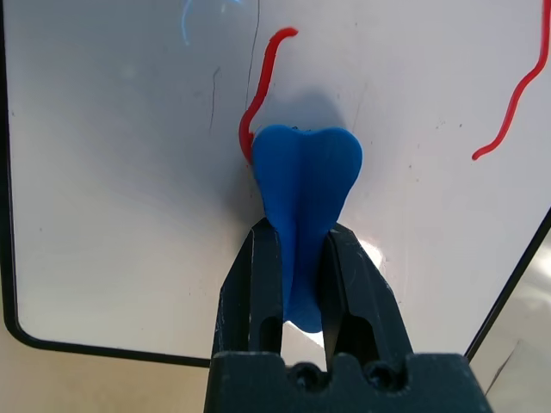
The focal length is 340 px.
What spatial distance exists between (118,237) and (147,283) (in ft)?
0.072

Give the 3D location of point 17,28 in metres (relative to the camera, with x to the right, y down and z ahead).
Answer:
(-0.072, -0.051, 0.096)

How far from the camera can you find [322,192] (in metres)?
0.106

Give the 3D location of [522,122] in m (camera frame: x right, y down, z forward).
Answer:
(0.091, -0.030, 0.121)

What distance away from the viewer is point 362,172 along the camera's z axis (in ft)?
0.404

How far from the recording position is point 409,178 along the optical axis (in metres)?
0.125

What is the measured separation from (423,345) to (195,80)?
0.501 ft

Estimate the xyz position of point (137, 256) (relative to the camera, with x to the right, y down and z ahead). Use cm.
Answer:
(-5.0, 1.9, 12.6)

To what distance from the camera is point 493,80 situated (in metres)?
0.114

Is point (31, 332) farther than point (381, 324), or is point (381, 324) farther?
point (31, 332)

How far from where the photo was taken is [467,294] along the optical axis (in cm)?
15.2

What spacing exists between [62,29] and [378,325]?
0.118 meters

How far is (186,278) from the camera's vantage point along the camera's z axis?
0.133 meters

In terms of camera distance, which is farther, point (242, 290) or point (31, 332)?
point (31, 332)

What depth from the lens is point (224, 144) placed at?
0.374ft

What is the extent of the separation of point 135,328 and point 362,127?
0.388 feet

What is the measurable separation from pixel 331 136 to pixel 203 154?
4.3 cm

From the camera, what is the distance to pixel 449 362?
6.3 centimetres

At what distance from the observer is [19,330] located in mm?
135

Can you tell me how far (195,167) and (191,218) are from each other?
0.063 ft

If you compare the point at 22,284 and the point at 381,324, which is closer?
the point at 381,324
